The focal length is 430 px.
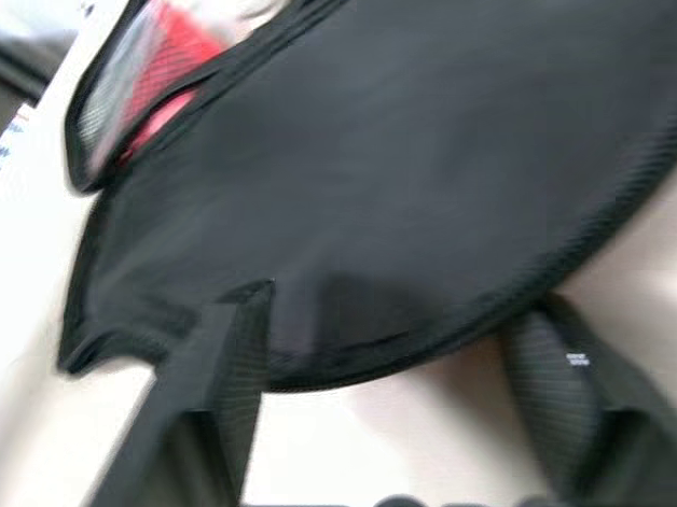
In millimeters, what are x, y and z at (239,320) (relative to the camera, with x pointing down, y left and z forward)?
(12, 18, 76)

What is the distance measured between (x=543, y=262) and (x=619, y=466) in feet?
0.11

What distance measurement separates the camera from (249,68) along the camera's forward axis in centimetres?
19.1

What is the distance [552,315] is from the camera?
73 mm

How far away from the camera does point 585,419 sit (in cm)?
6.2

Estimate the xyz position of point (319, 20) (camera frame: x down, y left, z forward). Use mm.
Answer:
(-98, 8, 178)

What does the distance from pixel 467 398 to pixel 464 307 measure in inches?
1.11

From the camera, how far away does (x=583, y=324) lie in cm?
7.1

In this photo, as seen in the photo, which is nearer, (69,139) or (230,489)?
(230,489)

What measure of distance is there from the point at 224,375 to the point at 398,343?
0.04m

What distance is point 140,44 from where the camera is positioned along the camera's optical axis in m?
0.24

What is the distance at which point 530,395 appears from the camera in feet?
0.24

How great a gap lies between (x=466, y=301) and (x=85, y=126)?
0.28m

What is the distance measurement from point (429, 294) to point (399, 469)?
44mm

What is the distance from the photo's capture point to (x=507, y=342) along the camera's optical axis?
0.08 meters

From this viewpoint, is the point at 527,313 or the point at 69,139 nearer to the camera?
the point at 527,313

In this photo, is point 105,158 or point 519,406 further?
point 105,158

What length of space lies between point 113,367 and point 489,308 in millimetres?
170

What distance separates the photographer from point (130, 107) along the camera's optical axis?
24.1 centimetres

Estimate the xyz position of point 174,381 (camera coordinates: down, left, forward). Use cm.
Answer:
(1.9, 2.4, 6.3)

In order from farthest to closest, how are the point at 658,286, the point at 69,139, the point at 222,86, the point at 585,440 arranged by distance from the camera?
the point at 69,139, the point at 222,86, the point at 658,286, the point at 585,440

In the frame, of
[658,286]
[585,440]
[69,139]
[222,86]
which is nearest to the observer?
[585,440]

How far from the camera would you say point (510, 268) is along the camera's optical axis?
7.9cm
